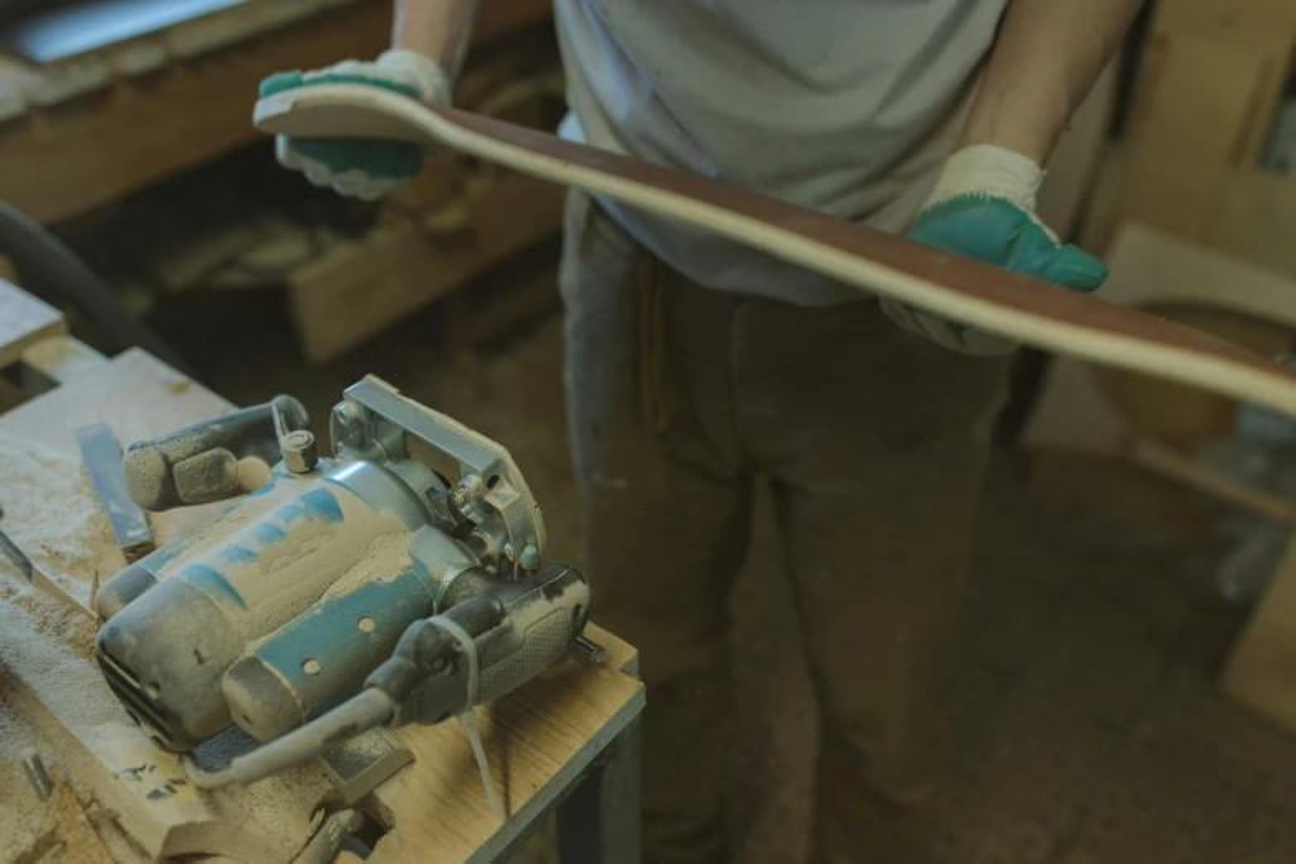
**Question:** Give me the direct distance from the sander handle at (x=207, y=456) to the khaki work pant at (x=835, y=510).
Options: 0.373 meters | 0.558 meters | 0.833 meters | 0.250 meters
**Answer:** 0.558 meters

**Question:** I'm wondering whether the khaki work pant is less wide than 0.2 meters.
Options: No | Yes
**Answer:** No

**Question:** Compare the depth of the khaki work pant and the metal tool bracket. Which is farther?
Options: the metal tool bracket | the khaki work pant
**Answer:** the khaki work pant

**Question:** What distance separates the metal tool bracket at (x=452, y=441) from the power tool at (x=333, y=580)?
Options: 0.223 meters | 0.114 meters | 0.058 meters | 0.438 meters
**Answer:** 0.114 meters

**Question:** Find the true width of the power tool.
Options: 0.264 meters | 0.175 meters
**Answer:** 0.264 meters

